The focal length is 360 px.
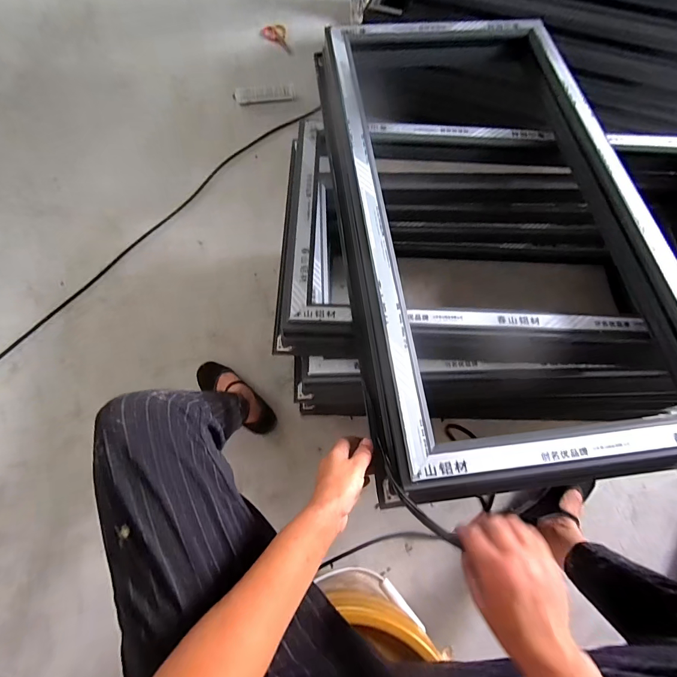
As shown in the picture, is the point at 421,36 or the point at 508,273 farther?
the point at 508,273

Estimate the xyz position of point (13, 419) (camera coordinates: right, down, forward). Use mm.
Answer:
(-816, 204, 901)

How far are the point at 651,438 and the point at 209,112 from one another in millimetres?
1565

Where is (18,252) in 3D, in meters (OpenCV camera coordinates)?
(-0.943, -0.253, 1.057)

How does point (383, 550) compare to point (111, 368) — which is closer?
point (383, 550)

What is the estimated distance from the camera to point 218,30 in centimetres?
147.8

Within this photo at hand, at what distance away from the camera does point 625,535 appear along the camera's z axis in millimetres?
834

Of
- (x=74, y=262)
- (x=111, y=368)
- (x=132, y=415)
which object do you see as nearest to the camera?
(x=132, y=415)

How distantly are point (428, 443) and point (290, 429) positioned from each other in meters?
0.55

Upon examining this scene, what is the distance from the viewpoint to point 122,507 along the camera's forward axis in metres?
0.37

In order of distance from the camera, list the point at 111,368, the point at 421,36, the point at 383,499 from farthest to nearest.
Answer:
the point at 111,368
the point at 421,36
the point at 383,499

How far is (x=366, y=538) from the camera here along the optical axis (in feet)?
2.68

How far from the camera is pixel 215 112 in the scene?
1.32 metres

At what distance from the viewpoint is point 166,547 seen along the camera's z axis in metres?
0.36

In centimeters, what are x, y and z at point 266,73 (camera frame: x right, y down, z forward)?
(-27.5, -101.9, 137.8)

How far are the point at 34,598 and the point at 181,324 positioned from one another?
66.1 centimetres

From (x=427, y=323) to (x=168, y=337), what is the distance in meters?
0.74

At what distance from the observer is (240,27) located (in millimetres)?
1486

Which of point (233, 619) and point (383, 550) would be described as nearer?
point (233, 619)

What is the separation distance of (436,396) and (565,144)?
600 mm

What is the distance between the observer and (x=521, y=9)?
1029 millimetres

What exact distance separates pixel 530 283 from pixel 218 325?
3.100 ft

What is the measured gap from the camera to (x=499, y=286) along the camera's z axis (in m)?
1.14
